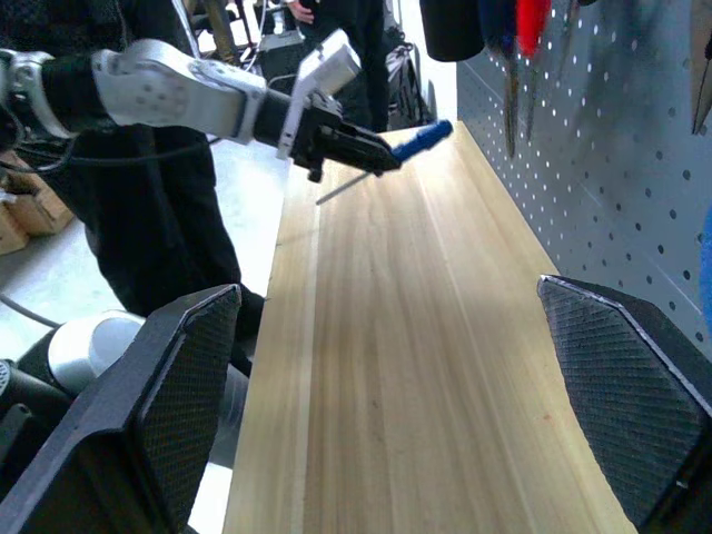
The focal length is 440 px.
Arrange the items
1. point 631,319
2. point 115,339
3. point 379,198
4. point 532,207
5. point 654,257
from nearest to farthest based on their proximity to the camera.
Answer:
point 631,319, point 654,257, point 115,339, point 532,207, point 379,198

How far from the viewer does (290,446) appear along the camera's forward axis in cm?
32.2

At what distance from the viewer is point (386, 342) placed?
38.6cm

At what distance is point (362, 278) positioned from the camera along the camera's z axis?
460 mm

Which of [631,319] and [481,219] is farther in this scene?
[481,219]

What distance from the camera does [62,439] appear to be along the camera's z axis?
57mm

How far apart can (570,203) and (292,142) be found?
24.9cm

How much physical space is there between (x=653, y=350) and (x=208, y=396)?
0.076m

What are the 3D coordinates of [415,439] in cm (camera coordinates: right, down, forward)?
(4.7, 12.3, 30.9)

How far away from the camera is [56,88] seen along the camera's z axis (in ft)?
1.092

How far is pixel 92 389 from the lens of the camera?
0.209 ft

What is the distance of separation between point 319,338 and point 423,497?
16.7 centimetres

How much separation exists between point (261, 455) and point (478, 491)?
15.3 centimetres

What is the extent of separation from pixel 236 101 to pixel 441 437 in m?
0.305

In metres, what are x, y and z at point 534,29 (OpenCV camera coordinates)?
(0.112, -0.143, 0.263)

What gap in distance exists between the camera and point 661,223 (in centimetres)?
27.3

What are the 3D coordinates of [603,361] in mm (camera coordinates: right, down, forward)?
(46, 17, 79)

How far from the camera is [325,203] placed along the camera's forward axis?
0.588 m

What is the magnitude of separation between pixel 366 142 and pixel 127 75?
196 millimetres

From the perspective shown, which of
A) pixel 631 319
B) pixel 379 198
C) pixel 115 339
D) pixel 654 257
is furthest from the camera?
pixel 379 198

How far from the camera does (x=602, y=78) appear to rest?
29.2cm

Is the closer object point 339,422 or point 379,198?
point 339,422
